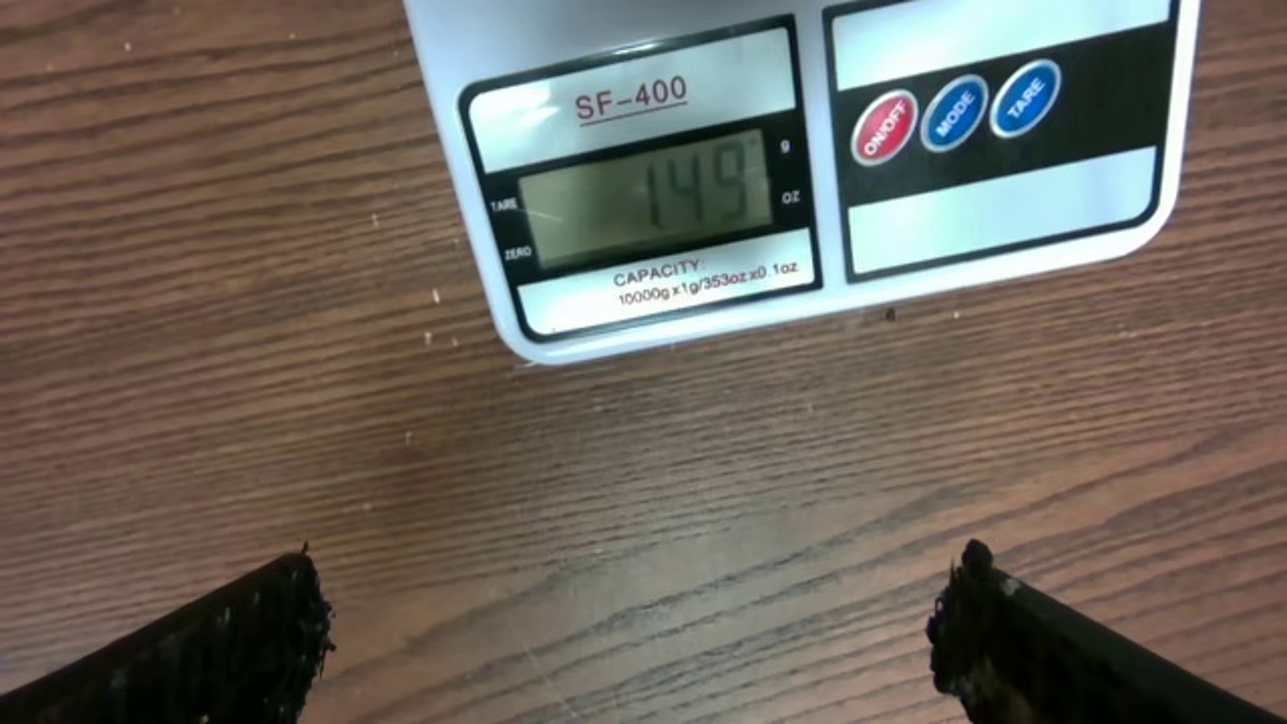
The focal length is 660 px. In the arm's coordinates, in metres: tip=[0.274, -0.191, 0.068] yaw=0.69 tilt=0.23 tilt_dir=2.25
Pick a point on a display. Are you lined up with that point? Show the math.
Display: pixel (654, 200)
Going straight down, the gripper lands at: (641, 426)
Gap right in the image ≈ 0.002 m
Gap up in the image ≈ 0.056 m
Image right, in the arm's axes = (cos(yaw), sin(yaw)) = (cos(0.69), sin(0.69)) = (0.771, 0.637)
Image up, in the arm's axes = (-sin(yaw), cos(yaw)) = (-0.637, 0.771)
Move = gap right * image right + gap up * image up = 0.002 * (0.771, 0.637) + 0.056 * (-0.637, 0.771) = (-0.034, 0.044) m
Target = tip + move = (0.274, -0.191) + (-0.034, 0.044) = (0.240, -0.147) m
Distance to move = sqrt((-0.034)^2 + 0.044^2) = 0.056 m
Lined up (within 0.02 m)? 0.056 >= 0.02, so no
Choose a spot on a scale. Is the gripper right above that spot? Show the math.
Scale: pixel (745, 163)
Going straight down, the gripper lands at: (641, 426)
Gap right in the image ≈ 0.021 m
Gap up in the image ≈ 0.065 m
Image right, in the arm's axes = (cos(yaw), sin(yaw)) = (cos(0.69), sin(0.69)) = (0.771, 0.637)
Image up, in the arm's axes = (-sin(yaw), cos(yaw)) = (-0.637, 0.771)
Move = gap right * image right + gap up * image up = 0.021 * (0.771, 0.637) + 0.065 * (-0.637, 0.771) = (-0.025, 0.063) m
Target = tip + move = (0.274, -0.191) + (-0.025, 0.063) = (0.249, -0.128) m
Distance to move = sqrt((-0.025)^2 + 0.063^2) = 0.068 m
Lined up (within 0.02 m)? 0.068 >= 0.02, so no
